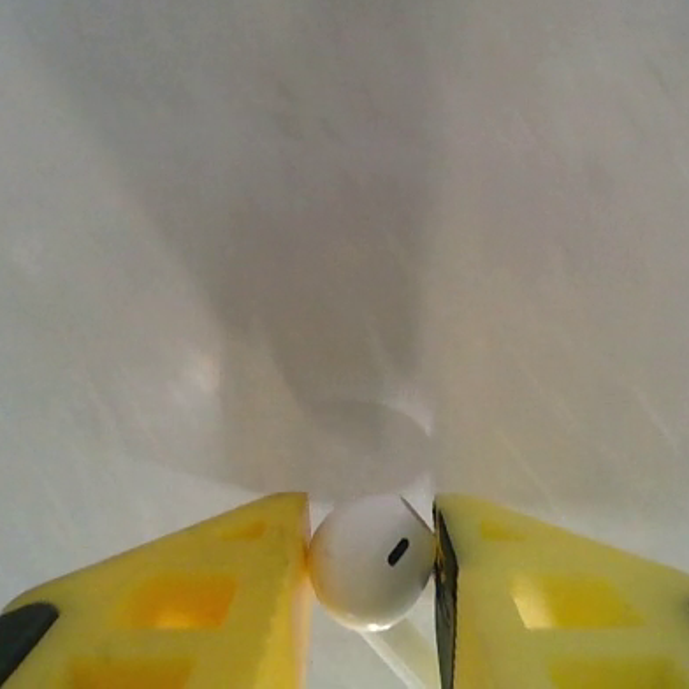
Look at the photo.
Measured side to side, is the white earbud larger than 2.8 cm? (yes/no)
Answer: no
